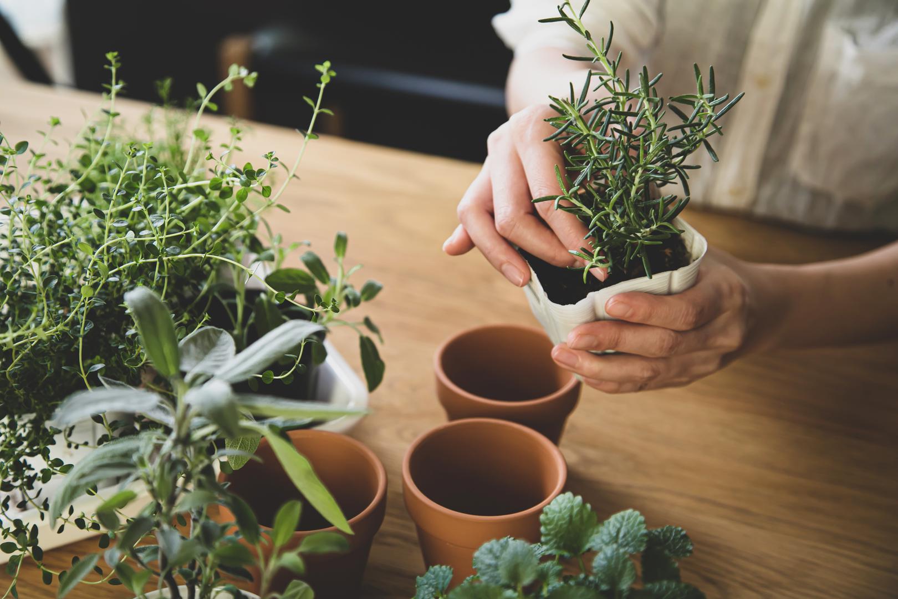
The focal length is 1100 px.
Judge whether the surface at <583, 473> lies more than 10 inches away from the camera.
yep
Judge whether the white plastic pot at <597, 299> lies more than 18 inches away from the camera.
yep
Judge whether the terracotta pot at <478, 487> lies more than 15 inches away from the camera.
yep
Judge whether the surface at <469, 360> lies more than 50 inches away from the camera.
nope
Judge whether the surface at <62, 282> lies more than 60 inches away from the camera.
nope
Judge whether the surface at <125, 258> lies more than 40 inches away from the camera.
nope
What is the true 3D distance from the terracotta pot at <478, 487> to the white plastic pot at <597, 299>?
5.2 inches
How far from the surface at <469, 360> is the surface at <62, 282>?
10.3 inches
